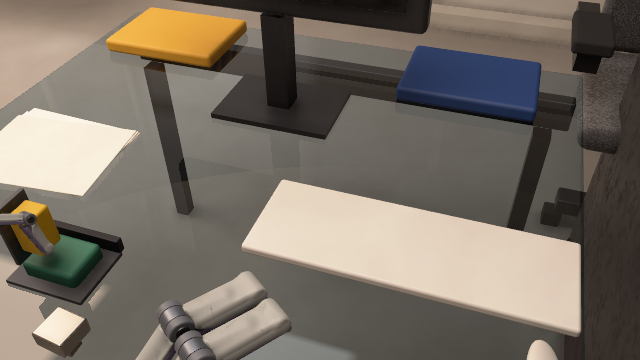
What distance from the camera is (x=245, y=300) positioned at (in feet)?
1.05

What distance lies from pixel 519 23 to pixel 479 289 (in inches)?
100.63

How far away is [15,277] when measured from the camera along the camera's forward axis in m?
0.89

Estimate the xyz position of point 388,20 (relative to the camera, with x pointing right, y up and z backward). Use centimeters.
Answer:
(12.4, 29.0, -104.2)

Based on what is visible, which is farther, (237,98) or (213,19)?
(213,19)

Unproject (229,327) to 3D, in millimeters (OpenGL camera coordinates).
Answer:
(-47, -77, -300)

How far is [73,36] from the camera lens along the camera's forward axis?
319.4cm

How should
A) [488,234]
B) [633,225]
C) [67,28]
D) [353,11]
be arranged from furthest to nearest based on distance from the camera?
[67,28] > [633,225] > [353,11] > [488,234]

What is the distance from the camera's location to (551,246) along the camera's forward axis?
3.003 ft

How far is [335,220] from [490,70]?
1.959 feet

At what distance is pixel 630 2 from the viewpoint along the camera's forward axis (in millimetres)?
1711

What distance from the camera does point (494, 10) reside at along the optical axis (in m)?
3.19

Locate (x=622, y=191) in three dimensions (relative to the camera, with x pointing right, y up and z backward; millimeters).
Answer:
(713, -27, -1352)

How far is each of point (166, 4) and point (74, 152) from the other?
2629 millimetres

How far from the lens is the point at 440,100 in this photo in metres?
1.25

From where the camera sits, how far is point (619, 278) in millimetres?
1224

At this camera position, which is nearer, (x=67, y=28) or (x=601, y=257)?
(x=601, y=257)

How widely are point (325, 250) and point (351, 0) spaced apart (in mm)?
455

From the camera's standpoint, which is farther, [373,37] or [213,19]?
[373,37]

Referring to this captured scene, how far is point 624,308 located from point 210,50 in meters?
1.08

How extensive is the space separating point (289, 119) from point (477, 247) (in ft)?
1.62

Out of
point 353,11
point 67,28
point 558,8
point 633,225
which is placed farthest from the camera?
point 67,28

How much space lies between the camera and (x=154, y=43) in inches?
56.66
